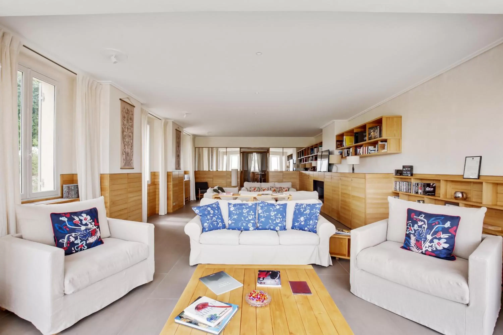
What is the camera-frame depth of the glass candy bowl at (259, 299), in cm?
155.0
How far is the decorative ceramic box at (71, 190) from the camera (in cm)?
330.3
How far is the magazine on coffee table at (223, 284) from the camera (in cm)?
180.5
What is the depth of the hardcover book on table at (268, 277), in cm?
184.9
